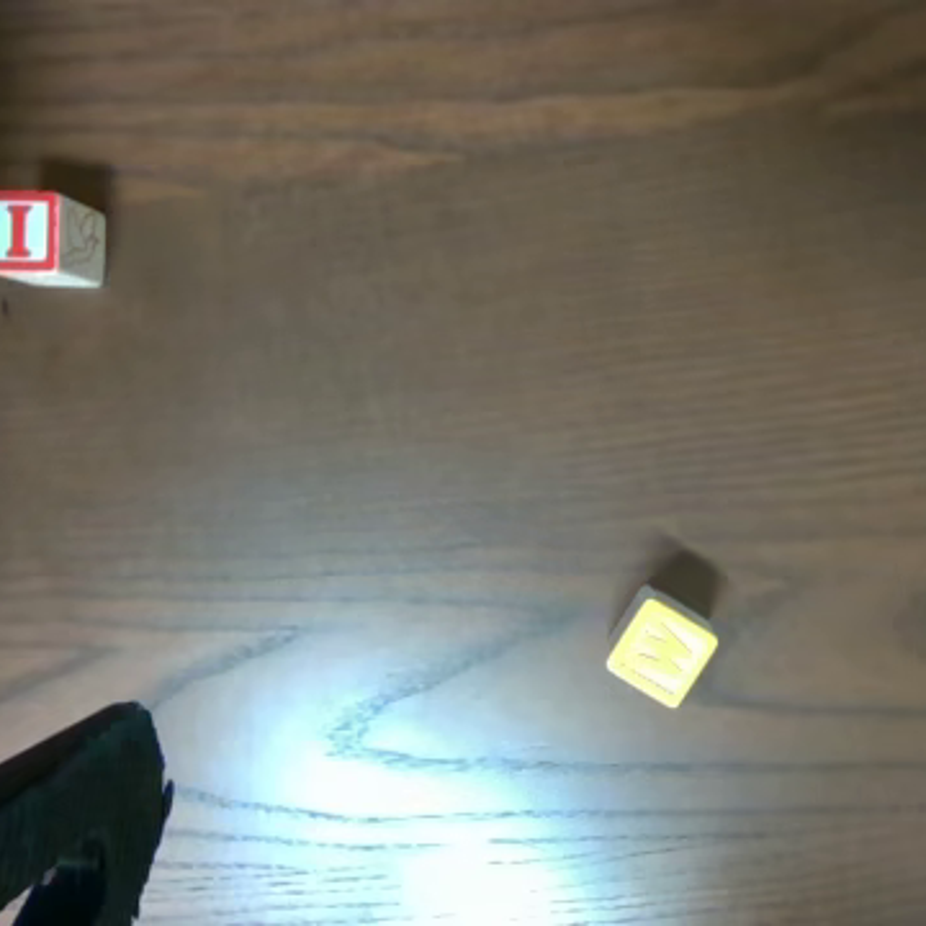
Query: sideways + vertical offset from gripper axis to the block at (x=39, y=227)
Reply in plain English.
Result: Shift 19.3 cm left and 2.2 cm up.
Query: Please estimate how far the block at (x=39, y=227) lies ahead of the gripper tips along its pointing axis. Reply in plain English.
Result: 24.2 cm ahead.
